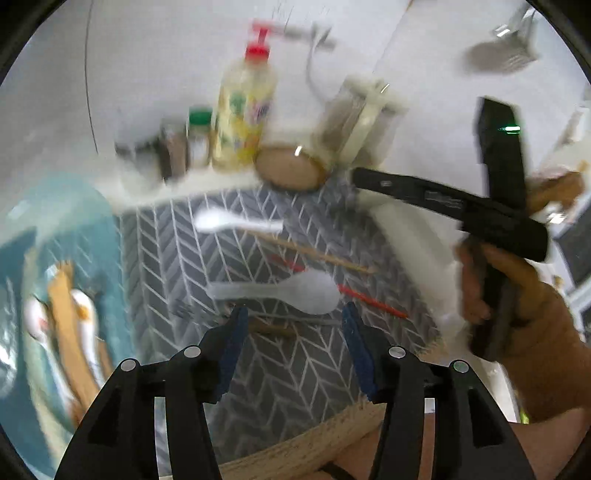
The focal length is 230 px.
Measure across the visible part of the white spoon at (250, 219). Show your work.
Physical size ≈ 13.9 cm
Edge pixels: (193, 219), (283, 220)
Size in pixels = √((283 − 193)² + (220 − 219)²) = 90 px
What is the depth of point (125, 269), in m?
0.234
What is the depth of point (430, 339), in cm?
31.3
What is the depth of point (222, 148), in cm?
34.4
